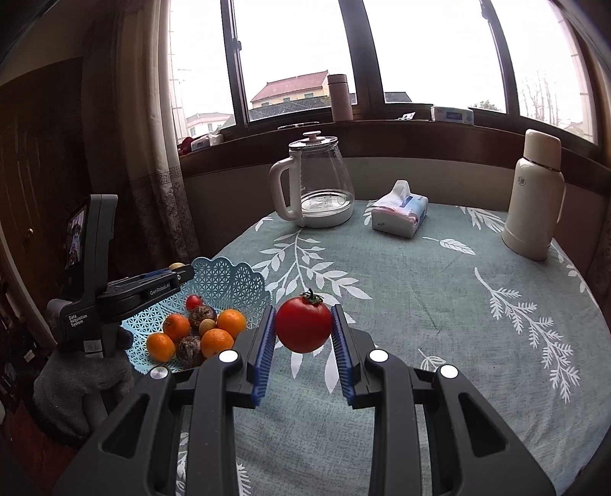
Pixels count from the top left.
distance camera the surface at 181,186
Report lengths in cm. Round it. I'd estimate 92 cm.
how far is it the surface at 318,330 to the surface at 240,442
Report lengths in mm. roughly 165 mm
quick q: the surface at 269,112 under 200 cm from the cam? Yes.
